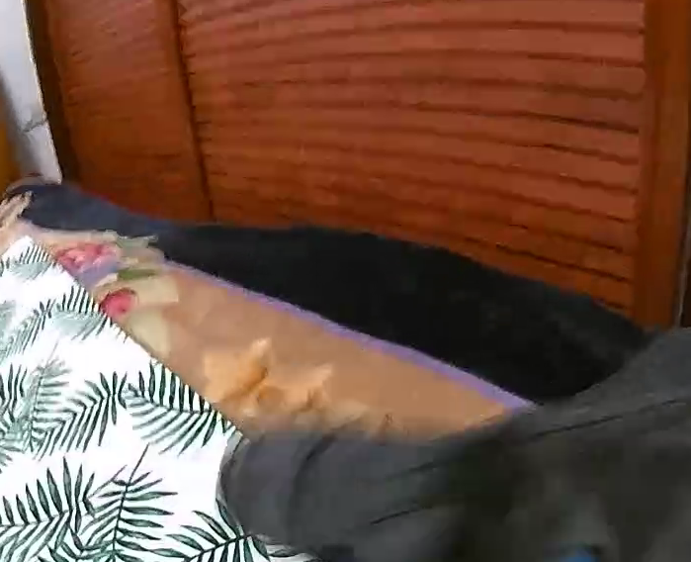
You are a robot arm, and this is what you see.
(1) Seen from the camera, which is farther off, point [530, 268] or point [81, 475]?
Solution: point [530, 268]
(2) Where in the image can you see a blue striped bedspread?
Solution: I can't tell, because I don't see any blue striped bedspread.
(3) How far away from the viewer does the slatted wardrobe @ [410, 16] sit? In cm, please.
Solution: 50.0 centimetres
